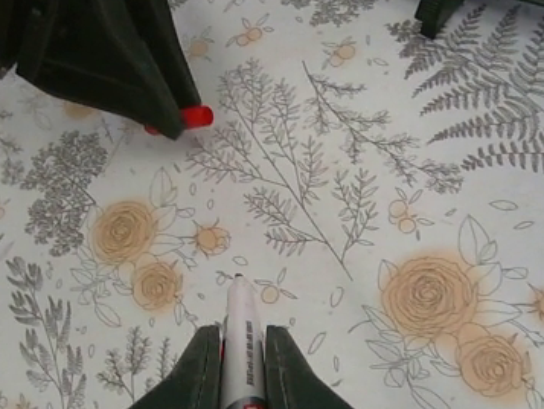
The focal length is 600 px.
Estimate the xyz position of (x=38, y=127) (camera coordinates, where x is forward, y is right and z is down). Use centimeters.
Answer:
(39.3, -15.3, -5.0)

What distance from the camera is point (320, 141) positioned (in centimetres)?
33.3

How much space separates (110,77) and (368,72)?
0.464 feet

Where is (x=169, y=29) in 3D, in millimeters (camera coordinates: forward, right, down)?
(306, -51, -86)

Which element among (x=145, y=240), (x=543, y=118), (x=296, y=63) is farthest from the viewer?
(x=296, y=63)

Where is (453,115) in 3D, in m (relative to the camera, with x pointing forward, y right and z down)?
(0.319, 0.094, -0.046)

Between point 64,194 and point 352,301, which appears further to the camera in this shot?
point 64,194

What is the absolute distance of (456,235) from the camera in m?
0.29

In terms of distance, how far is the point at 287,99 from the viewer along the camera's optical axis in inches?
13.83

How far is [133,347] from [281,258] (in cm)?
9.0

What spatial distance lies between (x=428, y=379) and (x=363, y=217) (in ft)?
0.28

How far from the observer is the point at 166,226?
1.095ft

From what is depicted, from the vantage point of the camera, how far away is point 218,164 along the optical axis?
343 mm

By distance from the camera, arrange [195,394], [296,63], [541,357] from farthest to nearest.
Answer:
[296,63] > [541,357] > [195,394]

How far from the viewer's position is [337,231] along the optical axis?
0.31 m

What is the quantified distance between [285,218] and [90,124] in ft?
0.49

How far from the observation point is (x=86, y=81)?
30.6 cm

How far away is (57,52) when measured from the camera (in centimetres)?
28.8

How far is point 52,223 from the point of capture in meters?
0.35

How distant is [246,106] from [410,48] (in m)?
0.10

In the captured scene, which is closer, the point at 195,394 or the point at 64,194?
the point at 195,394

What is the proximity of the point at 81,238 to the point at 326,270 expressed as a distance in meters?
0.15

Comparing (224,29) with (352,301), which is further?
(224,29)
